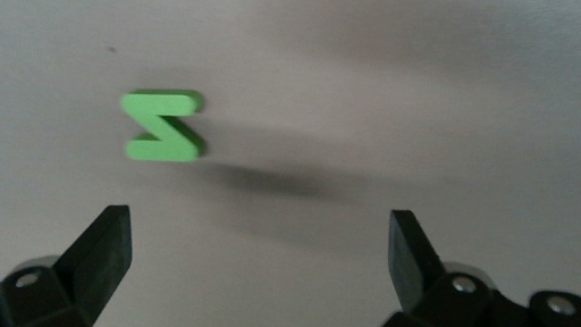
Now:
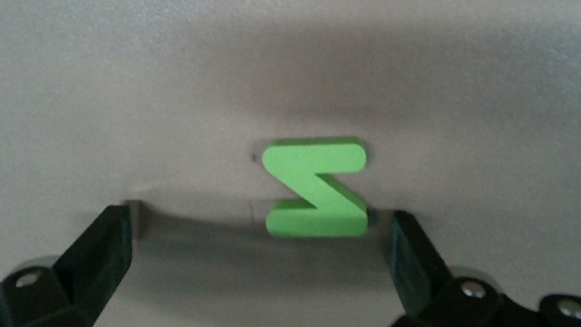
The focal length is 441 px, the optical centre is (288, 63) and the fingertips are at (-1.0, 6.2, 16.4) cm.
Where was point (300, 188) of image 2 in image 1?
[148, 125]
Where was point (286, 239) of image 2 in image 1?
[140, 161]
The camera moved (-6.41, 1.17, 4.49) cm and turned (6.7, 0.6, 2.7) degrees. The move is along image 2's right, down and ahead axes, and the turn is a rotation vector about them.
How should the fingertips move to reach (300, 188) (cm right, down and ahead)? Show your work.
In image 1: (148, 125)
Lens distortion: small
Corrected for the turn = (148, 125) rotated by (-6.7, -0.6, -2.7) degrees = (144, 186)
Parallax in x = 144 - 300 = -156 px
Pixels from centre = 144 - 288 = -144 px
Depth = (focal length * move right - pixels from centre * move ahead) / parallax = (441 * (-6.41) - (-144) * 4.49) / (-156) = (-2826.81 - (-646.56)) / (-156) = -2180.25 / (-156) = 14.0 cm
Right of the camera = (x - centre x) * depth / focal length = (300 - 288) * 14.0 / 441 = 0.4 cm
Down from the camera = (y - centre y) * depth / focal length = (188 - 63) * 14.0 / 441 = 4.0 cm
From the fingertips = (right, down, depth) - fingertips = (0.4, 4.0, 14.0) - (-1.0, 6.2, 16.4) = (1.4, -2.2, -2.4) cm
If I closed now, would that point be between the fingertips? no
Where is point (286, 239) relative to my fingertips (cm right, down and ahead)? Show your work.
In image 1: (140, 161)
Lens distortion: small
Corrected for the turn = (140, 161) rotated by (-6.7, -0.6, -2.7) degrees = (136, 225)
Parallax in x = 136 - 286 = -150 px
Pixels from centre = 136 - 288 = -152 px
Depth = (focal length * move right - pixels from centre * move ahead) / parallax = (441 * (-6.41) - (-152) * 4.49) / (-150) = (-2826.81 - (-682.48)) / (-150) = -2144.33 / (-150) = 14.3 cm
Right of the camera = (x - centre x) * depth / focal length = (286 - 288) * 14.3 / 441 = -0.1 cm
Down from the camera = (y - centre y) * depth / focal length = (239 - 63) * 14.3 / 441 = 5.7 cm
From the fingertips = (right, down, depth) - fingertips = (-0.1, 5.7, 14.3) - (-1.0, 6.2, 16.4) = (0.9, -0.5, -2.1) cm
If I closed now, would that point be between the fingertips? yes
